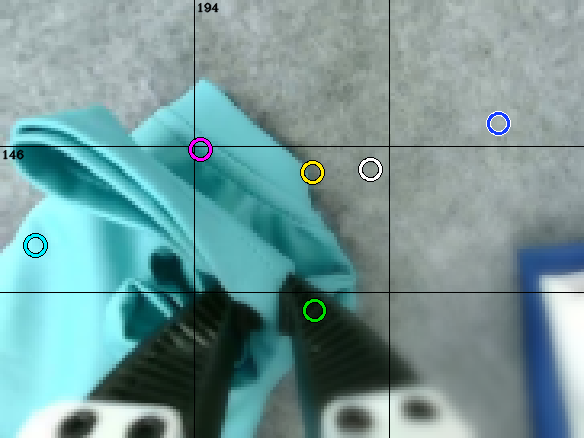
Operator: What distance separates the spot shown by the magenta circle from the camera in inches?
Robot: From where the picture was taken, the spot shown by the magenta circle is about 6.7 inches away.
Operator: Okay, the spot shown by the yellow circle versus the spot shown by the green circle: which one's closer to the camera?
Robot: Of the spot shown by the yellow circle and the spot shown by the green circle, the shallower in depth is the spot shown by the green circle.
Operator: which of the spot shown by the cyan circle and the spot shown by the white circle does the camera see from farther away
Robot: Comparing the spot shown by the white circle and the spot shown by the cyan circle, the more distant object is the spot shown by the white circle.
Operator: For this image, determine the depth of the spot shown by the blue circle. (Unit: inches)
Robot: Seen from the camera, the spot shown by the blue circle lies at a depth of 7.6 inches.
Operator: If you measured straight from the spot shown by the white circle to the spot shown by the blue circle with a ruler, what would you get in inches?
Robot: The distance of the spot shown by the white circle from the spot shown by the blue circle is about 2.5 inches.
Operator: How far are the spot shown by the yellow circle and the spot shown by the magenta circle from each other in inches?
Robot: Measured in 3D, the distance from the spot shown by the yellow circle to the spot shown by the magenta circle is 2.0 inches.
